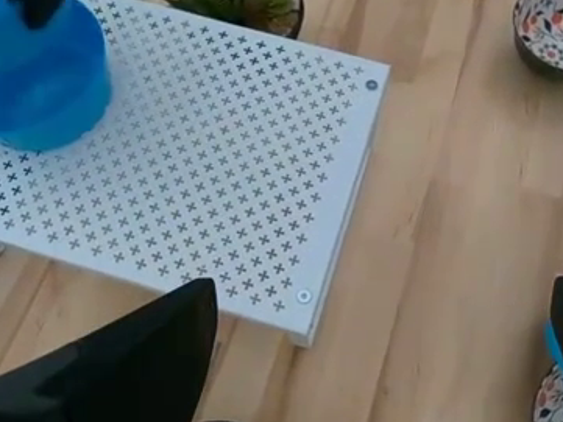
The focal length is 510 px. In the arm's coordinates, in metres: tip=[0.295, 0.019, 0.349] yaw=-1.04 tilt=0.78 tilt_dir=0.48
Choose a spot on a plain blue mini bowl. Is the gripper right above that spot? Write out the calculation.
Plain blue mini bowl: pixel (30, 108)
Going straight down, the gripper lands at: (337, 411)
Error right in the picture: about -0.203 m
Error up in the picture: about 0.166 m
Picture right, in the arm's axes = (cos(yaw), sin(yaw)) = (cos(-1.04), sin(-1.04)) = (0.506, -0.862)
Picture up, in the arm's axes = (-sin(yaw), cos(yaw)) = (0.862, 0.506)
Move = error right * picture right + error up * picture up = -0.203 * (0.506, -0.862) + 0.166 * (0.862, 0.506) = (0.040, 0.259) m
New position = tip + move = (0.295, 0.019) + (0.040, 0.259) = (0.335, 0.278) m
Length of the move = sqrt(0.040^2 + 0.259^2) = 0.262 m
Lined up (within 0.02 m)? 0.262 >= 0.02, so no
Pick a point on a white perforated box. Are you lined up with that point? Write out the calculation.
White perforated box: pixel (203, 189)
Going straight down, the gripper lands at: (337, 411)
Error right in the picture: about -0.100 m
Error up in the picture: about 0.138 m
Picture right, in the arm's axes = (cos(yaw), sin(yaw)) = (cos(-1.04), sin(-1.04)) = (0.506, -0.862)
Picture up, in the arm's axes = (-sin(yaw), cos(yaw)) = (0.862, 0.506)
Move = error right * picture right + error up * picture up = -0.100 * (0.506, -0.862) + 0.138 * (0.862, 0.506) = (0.068, 0.156) m
New position = tip + move = (0.295, 0.019) + (0.068, 0.156) = (0.363, 0.175) m
Length of the move = sqrt(0.068^2 + 0.156^2) = 0.170 m
Lined up (within 0.02 m)? 0.170 >= 0.02, so no
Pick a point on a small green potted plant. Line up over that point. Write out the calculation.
Small green potted plant: pixel (258, 2)
Going straight down, the gripper lands at: (337, 411)
Error right in the picture: about -0.081 m
Error up in the picture: about 0.352 m
Picture right, in the arm's axes = (cos(yaw), sin(yaw)) = (cos(-1.04), sin(-1.04)) = (0.506, -0.862)
Picture up, in the arm's axes = (-sin(yaw), cos(yaw)) = (0.862, 0.506)
Move = error right * picture right + error up * picture up = -0.081 * (0.506, -0.862) + 0.352 * (0.862, 0.506) = (0.262, 0.248) m
New position = tip + move = (0.295, 0.019) + (0.262, 0.248) = (0.557, 0.267) m
Length of the move = sqrt(0.262^2 + 0.248^2) = 0.361 m
Lined up before the move (within 0.02 m)? 0.361 >= 0.02, so no
